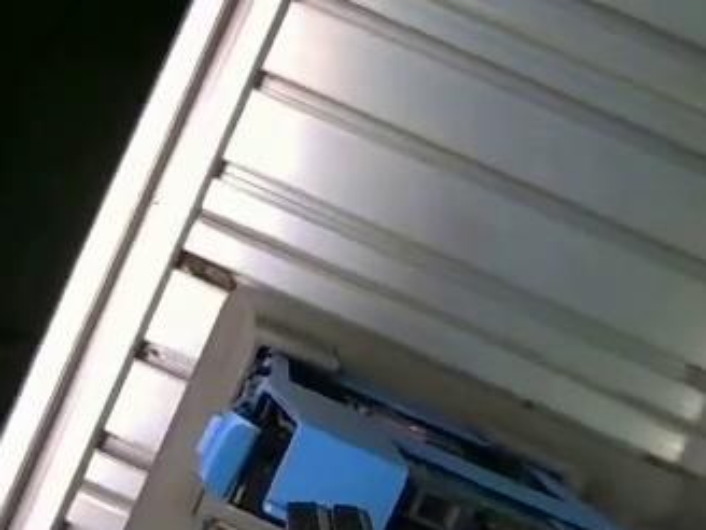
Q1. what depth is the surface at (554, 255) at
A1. ~0.352m

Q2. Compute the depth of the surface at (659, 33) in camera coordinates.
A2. ~0.353m

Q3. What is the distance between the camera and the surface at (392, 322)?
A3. ~0.347m

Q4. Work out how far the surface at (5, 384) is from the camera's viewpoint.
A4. ~1.141m

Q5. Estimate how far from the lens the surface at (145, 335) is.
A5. ~0.340m

